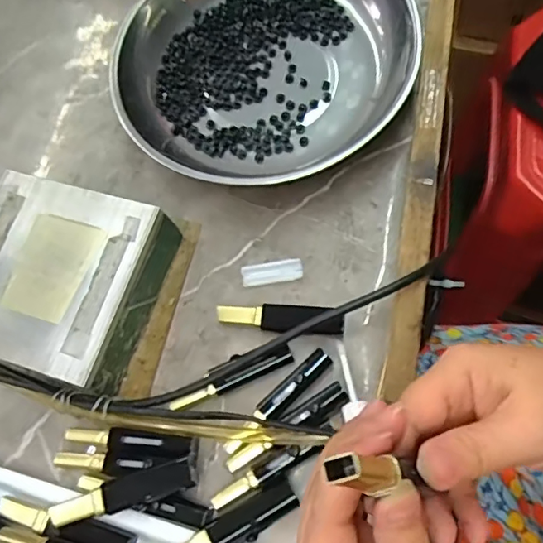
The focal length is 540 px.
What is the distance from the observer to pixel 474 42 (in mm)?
784

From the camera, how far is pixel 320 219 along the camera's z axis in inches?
15.13

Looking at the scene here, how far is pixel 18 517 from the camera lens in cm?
33.2

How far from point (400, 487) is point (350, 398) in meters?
0.13

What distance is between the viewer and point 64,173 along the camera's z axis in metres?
0.43

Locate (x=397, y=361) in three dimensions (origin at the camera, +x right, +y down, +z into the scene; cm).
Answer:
(7.4, 5.3, 31.7)

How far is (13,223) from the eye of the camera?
363mm

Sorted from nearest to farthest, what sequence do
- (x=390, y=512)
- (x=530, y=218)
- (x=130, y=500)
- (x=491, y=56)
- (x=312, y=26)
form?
1. (x=390, y=512)
2. (x=130, y=500)
3. (x=312, y=26)
4. (x=530, y=218)
5. (x=491, y=56)

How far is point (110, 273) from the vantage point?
0.34 m

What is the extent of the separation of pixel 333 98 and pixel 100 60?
0.671 feet

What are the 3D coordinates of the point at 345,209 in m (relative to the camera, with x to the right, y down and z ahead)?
(0.053, -0.044, 0.385)

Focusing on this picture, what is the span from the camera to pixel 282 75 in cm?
43.2

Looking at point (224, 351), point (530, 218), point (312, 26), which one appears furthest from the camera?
point (530, 218)

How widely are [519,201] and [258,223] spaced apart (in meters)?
0.32

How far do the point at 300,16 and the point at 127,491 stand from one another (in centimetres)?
37.7

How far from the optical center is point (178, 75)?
44.3 cm

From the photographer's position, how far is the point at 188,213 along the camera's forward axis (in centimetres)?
40.3

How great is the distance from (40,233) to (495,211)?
1.491 ft

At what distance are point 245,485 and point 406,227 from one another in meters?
0.18

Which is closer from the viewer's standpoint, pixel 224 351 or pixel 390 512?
pixel 390 512

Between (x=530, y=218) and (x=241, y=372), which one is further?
(x=530, y=218)

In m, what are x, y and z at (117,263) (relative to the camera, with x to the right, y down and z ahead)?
(-0.097, -0.005, 0.341)

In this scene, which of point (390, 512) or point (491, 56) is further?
point (491, 56)
